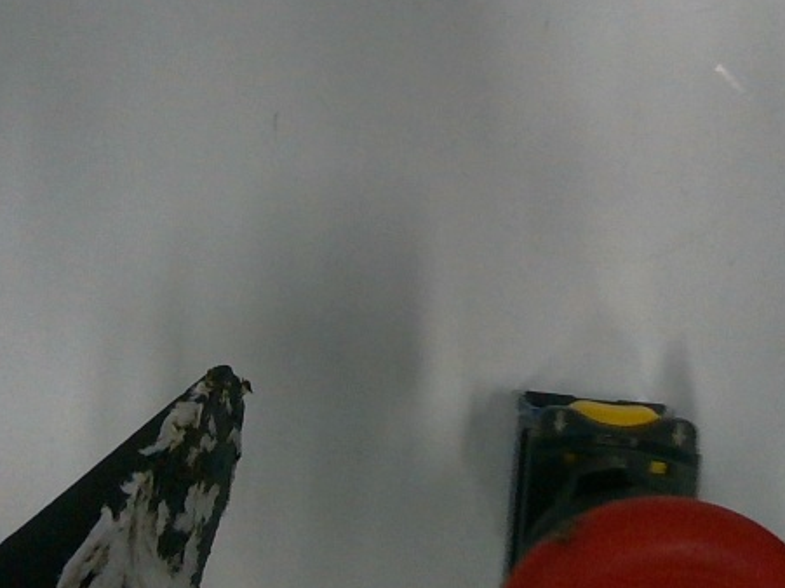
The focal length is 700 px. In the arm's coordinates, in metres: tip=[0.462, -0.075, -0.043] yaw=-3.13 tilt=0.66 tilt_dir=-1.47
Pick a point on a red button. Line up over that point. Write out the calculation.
Red button: pixel (664, 574)
Going straight down, the gripper lands at: (529, 365)
Gap right in the picture ~ 0.012 m
Gap up in the picture ~ -0.014 m
Picture right, in the arm's axes = (cos(yaw), sin(yaw)) = (cos(-3.13), sin(-3.13)) = (-1.000, -0.012)
Picture up, in the arm's axes = (-sin(yaw), cos(yaw)) = (0.012, -1.000)
Move = gap right * picture right + gap up * picture up = 0.012 * (-1.000, -0.012) + (-0.014) * (0.012, -1.000) = (-0.012, 0.014) m
New position = tip + move = (0.462, -0.075) + (-0.012, 0.014) = (0.450, -0.061) m
Length of the move = sqrt((-0.012)**2 + 0.014**2) = 0.018 m
Lined up to begin with (within 0.02 m)? 0.018 < 0.02, so yes
